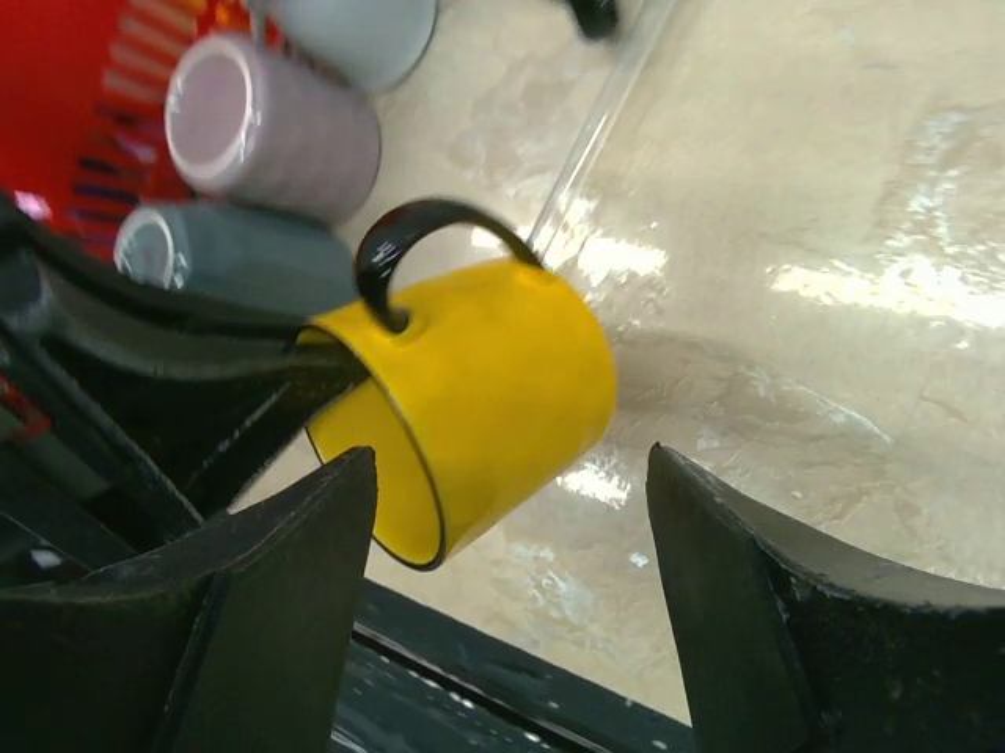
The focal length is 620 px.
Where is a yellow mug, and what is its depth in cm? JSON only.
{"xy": [487, 392], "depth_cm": 17.9}
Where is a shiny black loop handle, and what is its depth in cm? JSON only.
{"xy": [420, 218], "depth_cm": 15.9}
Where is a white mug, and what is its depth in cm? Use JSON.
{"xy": [371, 40], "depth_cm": 34.1}
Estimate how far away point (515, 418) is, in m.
0.18
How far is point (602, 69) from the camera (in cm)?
31.3
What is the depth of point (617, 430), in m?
0.31
